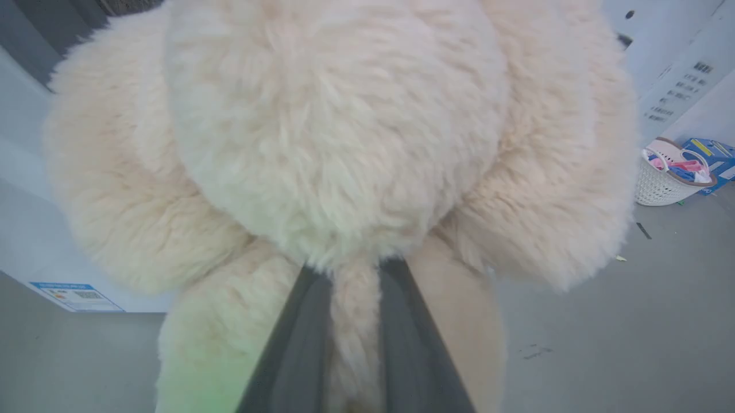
<question>So how far away from us is the spot at (134,381) in this picture?
A: 37.7 centimetres
B: 18.2 centimetres</question>
<answer>A</answer>
<question>Checking: how far is the spot at (653,223) from my camera right now?
A: 40.6 centimetres
B: 57.5 centimetres
C: 81.5 centimetres</question>
<answer>C</answer>
<question>Who's farther from the camera here, the spot at (637,382) or the spot at (92,339)?
A: the spot at (637,382)
B: the spot at (92,339)</question>
<answer>A</answer>
<question>Please compute the straight-line distance between the spot at (134,381) and the spot at (660,333).
A: 508.6 centimetres
B: 179.7 centimetres
C: 106.8 centimetres
D: 302.3 centimetres</question>
<answer>C</answer>
<question>Depth-wise, the spot at (74,335) or the spot at (580,323): which comes first?
A: the spot at (74,335)
B: the spot at (580,323)</question>
<answer>A</answer>
<question>the depth at the spot at (660,333)?
A: 62.2 centimetres
B: 106.1 centimetres
C: 180.9 centimetres</question>
<answer>A</answer>
